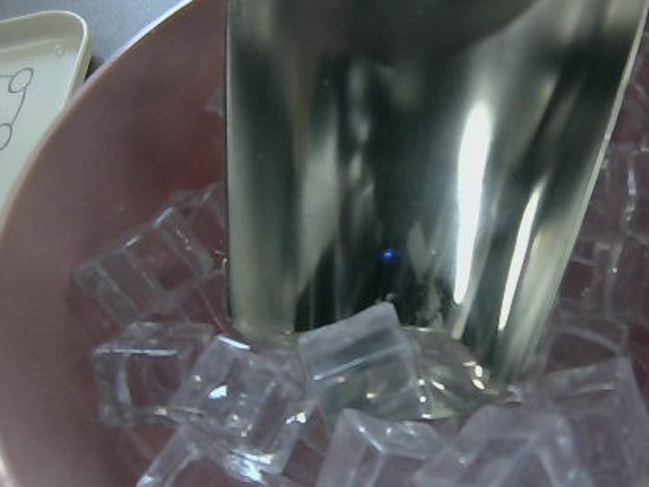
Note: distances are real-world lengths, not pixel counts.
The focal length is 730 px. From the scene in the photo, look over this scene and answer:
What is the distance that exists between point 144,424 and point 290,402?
0.051 meters

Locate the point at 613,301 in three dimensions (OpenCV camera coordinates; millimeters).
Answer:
(72, 15, 179)

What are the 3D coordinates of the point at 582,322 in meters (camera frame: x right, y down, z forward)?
(0.065, 0.020, 0.179)

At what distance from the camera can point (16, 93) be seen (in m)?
0.383

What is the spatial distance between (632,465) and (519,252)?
4.9 centimetres

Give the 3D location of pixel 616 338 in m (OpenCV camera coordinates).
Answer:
(0.072, 0.023, 0.175)

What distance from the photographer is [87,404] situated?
0.191 metres

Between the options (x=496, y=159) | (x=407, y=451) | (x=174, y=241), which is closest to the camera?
(x=407, y=451)

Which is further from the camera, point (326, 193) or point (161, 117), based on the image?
point (161, 117)

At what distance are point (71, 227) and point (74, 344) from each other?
0.032 meters

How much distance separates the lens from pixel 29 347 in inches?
7.18

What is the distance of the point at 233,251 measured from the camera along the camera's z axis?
17.2cm

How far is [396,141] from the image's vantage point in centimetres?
16.1

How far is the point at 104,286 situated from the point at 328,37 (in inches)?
3.61

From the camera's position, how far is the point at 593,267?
0.592 ft

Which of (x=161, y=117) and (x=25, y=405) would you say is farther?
(x=161, y=117)

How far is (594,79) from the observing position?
15.3 cm

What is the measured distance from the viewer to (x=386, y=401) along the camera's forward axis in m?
0.138

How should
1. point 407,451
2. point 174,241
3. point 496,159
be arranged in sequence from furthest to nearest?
1. point 174,241
2. point 496,159
3. point 407,451

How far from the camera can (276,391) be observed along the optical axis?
0.166 meters

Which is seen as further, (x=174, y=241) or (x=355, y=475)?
(x=174, y=241)

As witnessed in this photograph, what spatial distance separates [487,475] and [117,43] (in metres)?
0.334

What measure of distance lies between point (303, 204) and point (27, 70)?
0.284m
